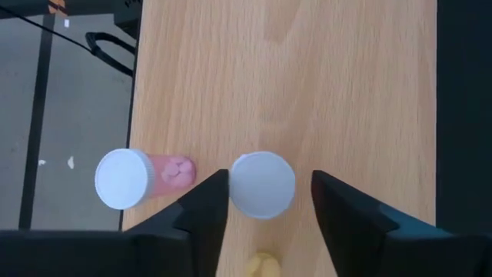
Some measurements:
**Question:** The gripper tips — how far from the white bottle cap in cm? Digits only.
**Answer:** 1

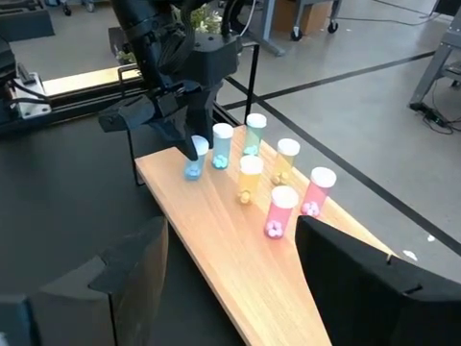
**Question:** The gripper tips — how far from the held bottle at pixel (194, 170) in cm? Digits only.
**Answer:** 30

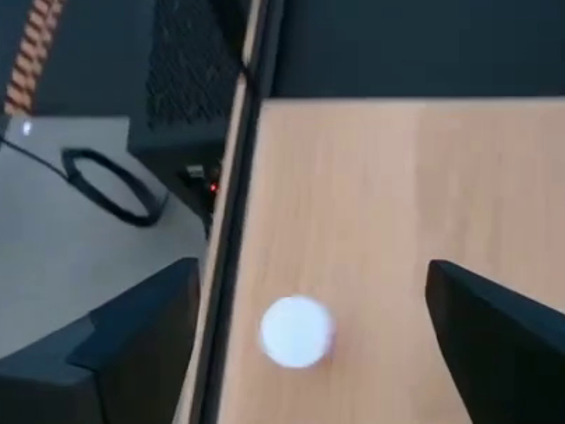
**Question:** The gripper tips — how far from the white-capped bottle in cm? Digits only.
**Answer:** 7

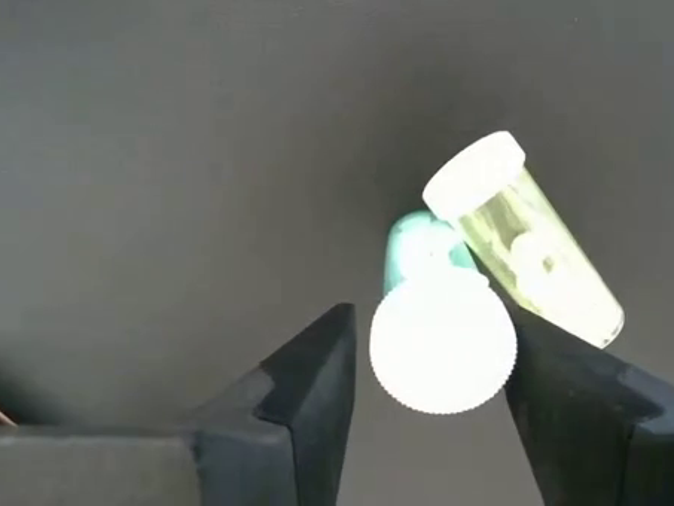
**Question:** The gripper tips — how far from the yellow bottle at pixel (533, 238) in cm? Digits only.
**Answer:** 4

